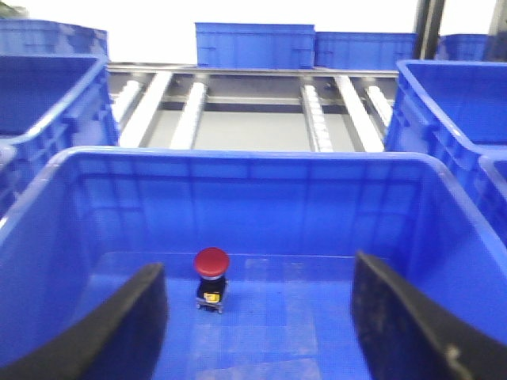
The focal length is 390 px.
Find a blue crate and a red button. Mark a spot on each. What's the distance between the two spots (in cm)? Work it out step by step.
Blue crate: at (226, 45), depth ≈ 142.4 cm
Red button: at (211, 260), depth ≈ 42.9 cm
Offset across the image ≈ 58.3 cm
Depth offset = 142.4 - 42.9 = 99.5 cm
Total distance = √(offset across the image² + depth offset²) = √(58.3² + 99.5²) = 115.3 cm
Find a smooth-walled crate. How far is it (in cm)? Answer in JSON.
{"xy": [347, 51], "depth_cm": 176.1}
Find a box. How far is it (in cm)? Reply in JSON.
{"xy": [24, 36], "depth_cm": 136.3}
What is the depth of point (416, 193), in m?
0.461
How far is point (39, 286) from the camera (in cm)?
38.3
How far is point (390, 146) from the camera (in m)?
0.749
